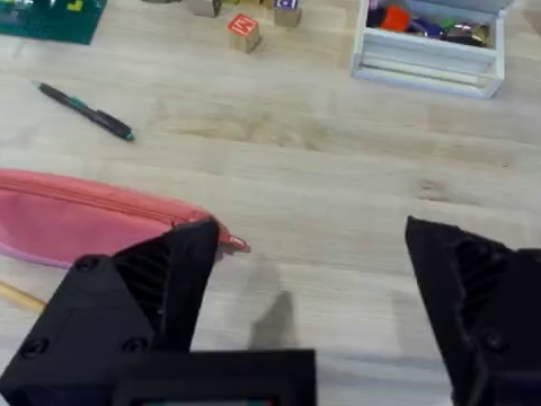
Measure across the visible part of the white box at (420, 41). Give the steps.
True size: about 18.4 cm
Edges: (355, 36), (504, 49)
Apparent size = sqrt((504 - 355)^2 + (49 - 36)^2) = 150 px
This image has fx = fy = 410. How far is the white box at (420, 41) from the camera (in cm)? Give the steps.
Depth = focal length * true size / apparent size = 410 * 18.4 / 150 = 50.3 cm
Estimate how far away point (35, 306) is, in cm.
40.0
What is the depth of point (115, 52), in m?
0.521
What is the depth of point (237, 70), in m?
0.522
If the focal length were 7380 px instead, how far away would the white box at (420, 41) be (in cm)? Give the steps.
Depth = focal length * true size / apparent size = 7380 * 18.4 / 150 = 905.3 cm
